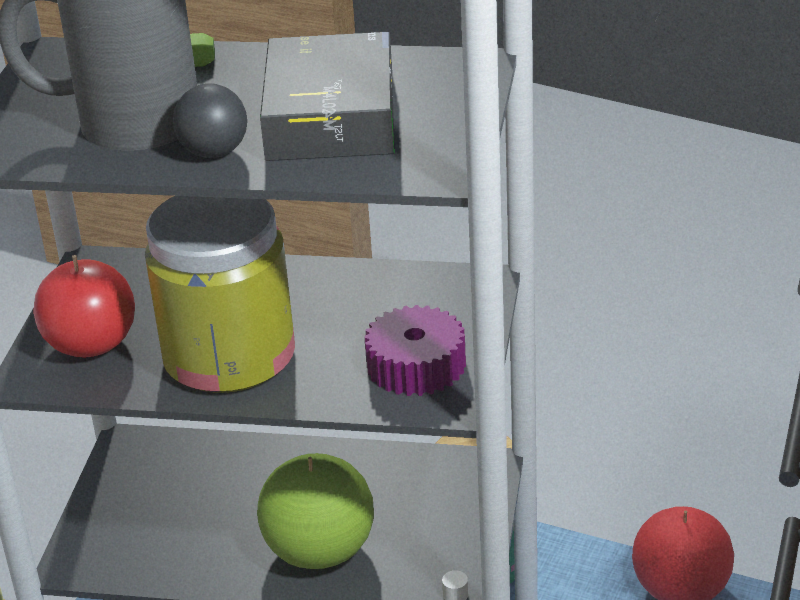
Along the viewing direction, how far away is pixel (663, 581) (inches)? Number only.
48.7
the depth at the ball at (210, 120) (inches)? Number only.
35.1
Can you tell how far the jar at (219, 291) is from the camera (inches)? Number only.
37.5
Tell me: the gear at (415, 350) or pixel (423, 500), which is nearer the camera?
gear at (415, 350)
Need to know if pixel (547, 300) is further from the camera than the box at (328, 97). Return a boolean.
True
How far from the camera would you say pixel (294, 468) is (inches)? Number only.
42.3
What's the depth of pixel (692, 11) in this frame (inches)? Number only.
137.6
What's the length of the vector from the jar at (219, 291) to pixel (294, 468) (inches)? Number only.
6.7
